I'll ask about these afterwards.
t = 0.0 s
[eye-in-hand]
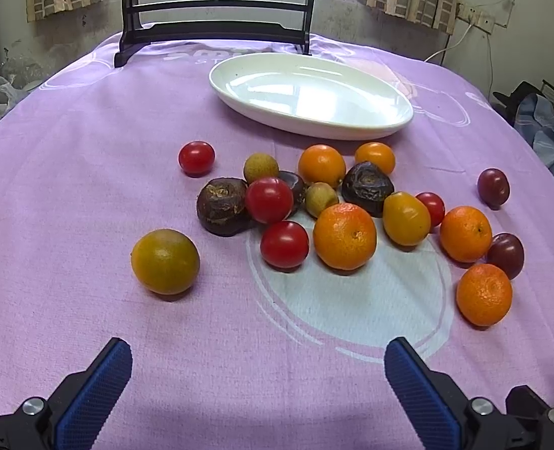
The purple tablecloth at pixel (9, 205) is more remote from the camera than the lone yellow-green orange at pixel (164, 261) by 51 millimetres.
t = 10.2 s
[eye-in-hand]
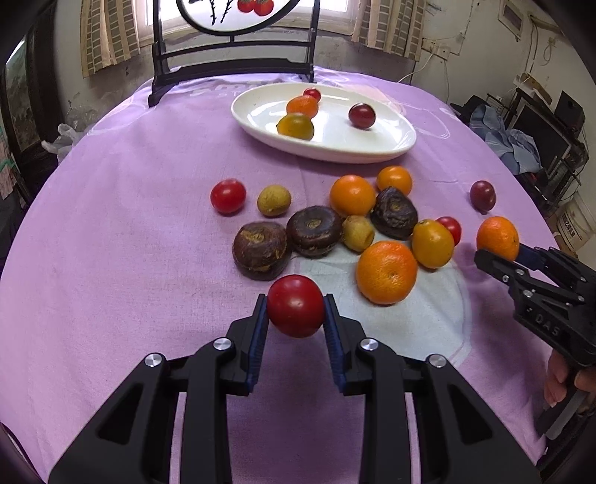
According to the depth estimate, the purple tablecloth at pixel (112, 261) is 150 millimetres from the camera.
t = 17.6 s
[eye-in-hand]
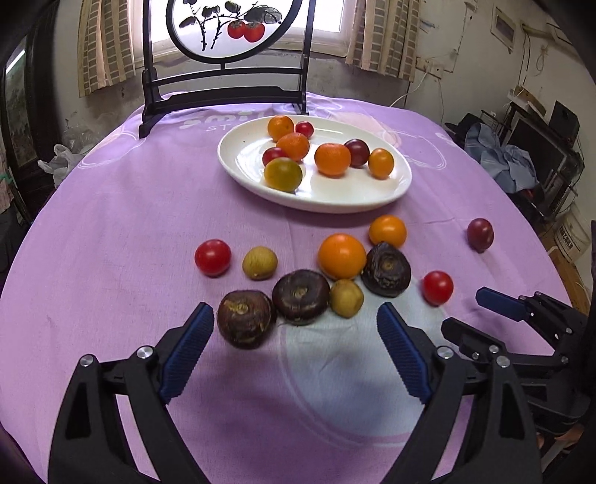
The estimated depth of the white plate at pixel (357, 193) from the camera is 261 millimetres.
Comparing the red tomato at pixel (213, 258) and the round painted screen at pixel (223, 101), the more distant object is the round painted screen.
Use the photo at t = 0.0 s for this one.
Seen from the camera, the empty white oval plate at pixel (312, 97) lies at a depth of 385 millimetres.
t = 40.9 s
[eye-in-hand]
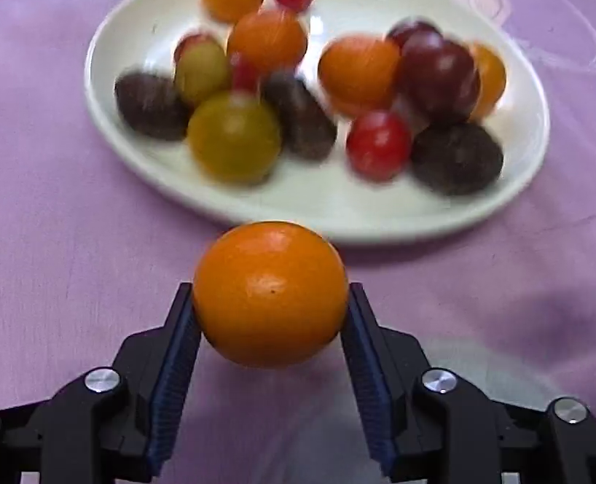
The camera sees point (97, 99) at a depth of 180 millimetres.
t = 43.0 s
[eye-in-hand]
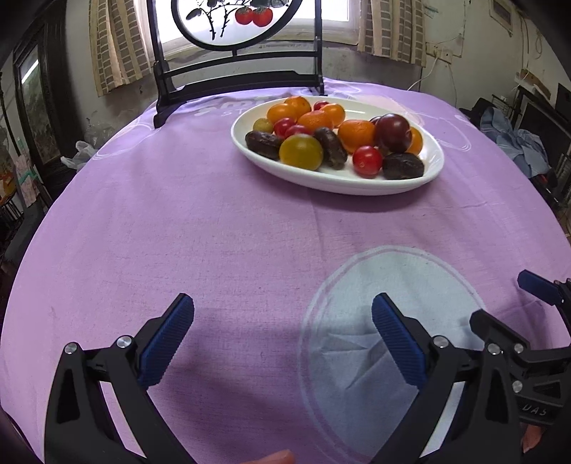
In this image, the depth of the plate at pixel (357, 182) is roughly 148 millimetres.
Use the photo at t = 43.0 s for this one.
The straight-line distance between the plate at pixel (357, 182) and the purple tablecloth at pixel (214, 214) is 120 millimetres.
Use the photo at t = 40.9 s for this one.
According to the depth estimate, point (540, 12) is 334 millimetres from the camera.
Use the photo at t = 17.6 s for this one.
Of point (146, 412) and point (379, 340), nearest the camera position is point (146, 412).
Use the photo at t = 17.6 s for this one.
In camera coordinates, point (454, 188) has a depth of 316 millimetres.
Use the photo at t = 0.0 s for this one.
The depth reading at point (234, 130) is 312 millimetres.
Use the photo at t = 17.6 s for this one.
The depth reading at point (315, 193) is 253 millimetres.
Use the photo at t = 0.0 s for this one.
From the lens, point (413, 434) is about 129 millimetres away.
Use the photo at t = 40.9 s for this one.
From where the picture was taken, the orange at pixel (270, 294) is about 100 millimetres away.
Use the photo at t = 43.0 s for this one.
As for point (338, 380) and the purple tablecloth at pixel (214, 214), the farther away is the purple tablecloth at pixel (214, 214).
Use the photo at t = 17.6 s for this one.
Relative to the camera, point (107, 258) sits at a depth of 175 millimetres.
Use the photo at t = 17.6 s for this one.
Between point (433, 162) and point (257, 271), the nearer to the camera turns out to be point (257, 271).
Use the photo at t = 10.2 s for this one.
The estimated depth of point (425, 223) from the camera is 163 millimetres.
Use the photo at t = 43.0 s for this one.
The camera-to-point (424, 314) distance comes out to 119 millimetres.
